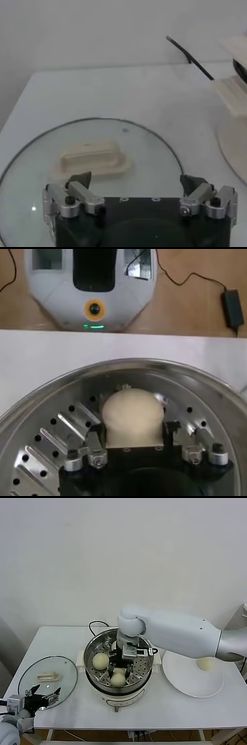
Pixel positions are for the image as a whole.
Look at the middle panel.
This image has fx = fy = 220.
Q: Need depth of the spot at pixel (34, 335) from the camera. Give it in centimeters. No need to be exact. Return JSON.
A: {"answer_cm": 37}
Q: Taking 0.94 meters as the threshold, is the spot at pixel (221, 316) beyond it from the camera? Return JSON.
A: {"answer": true}
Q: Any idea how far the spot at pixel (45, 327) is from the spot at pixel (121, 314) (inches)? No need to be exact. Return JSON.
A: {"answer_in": 16}
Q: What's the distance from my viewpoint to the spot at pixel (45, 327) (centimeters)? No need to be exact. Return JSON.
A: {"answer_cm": 108}
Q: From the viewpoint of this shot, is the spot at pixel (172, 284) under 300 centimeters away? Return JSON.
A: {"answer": true}
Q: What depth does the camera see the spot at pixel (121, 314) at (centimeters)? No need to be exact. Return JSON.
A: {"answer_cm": 94}
